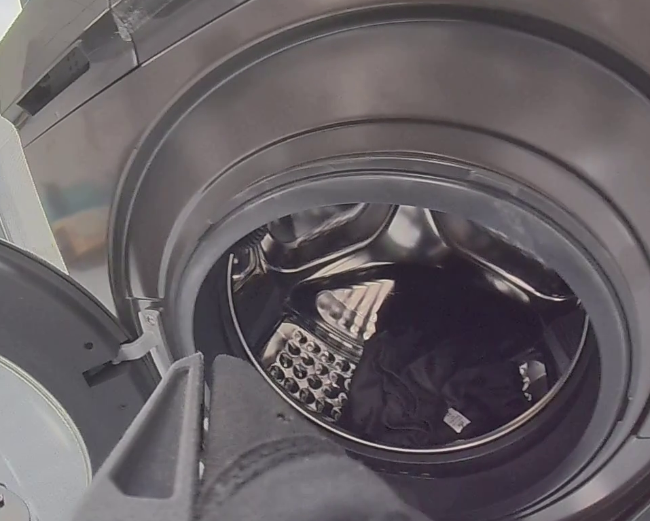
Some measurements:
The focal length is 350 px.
the spot at pixel [262, 171] distance from viewpoint: 195 mm.
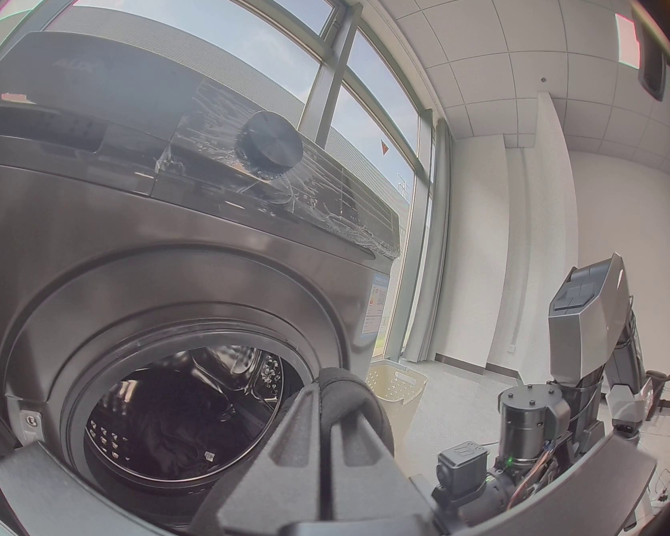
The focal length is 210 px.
the spot at pixel [481, 297] distance from viewpoint: 1971 mm.
